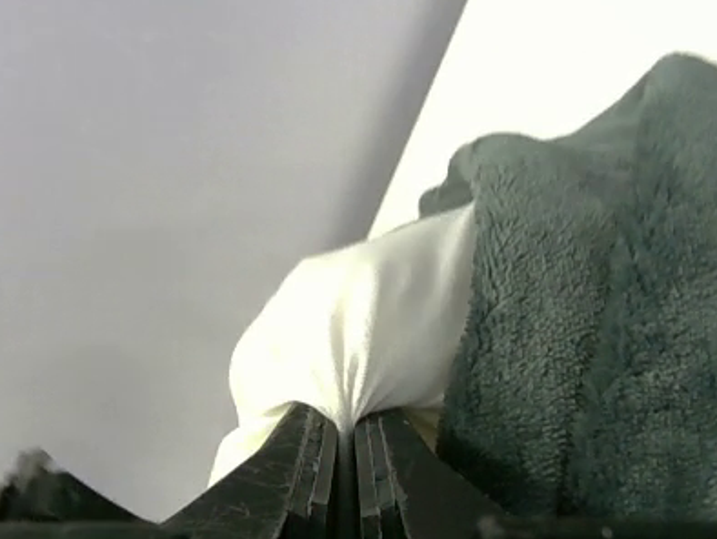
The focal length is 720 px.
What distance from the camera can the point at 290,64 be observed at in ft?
2.114

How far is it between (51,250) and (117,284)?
6.5 centimetres

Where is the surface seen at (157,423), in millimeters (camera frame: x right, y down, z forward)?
(-202, 155, 703)

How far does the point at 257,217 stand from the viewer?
2.235ft

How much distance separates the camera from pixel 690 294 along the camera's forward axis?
0.146m

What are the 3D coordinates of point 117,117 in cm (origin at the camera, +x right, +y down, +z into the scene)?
(-19.6, -12.3, 58.0)

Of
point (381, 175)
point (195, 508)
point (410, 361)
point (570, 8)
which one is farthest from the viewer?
point (381, 175)

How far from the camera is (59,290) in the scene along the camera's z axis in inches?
23.75

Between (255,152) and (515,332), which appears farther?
(255,152)

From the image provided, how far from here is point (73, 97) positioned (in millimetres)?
556

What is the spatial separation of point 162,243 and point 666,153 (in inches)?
21.25

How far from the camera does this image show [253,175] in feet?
2.177

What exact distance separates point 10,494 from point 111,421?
427 millimetres

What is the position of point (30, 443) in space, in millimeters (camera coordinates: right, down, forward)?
(-302, 160, 638)

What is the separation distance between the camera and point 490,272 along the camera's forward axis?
0.140 metres

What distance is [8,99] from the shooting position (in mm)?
532

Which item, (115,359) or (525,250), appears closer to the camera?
(525,250)

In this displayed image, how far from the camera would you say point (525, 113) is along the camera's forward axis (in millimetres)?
561

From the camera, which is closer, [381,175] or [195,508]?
[195,508]

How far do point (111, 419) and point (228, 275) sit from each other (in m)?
0.178

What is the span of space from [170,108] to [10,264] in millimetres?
183

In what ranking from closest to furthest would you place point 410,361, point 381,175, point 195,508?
point 195,508
point 410,361
point 381,175
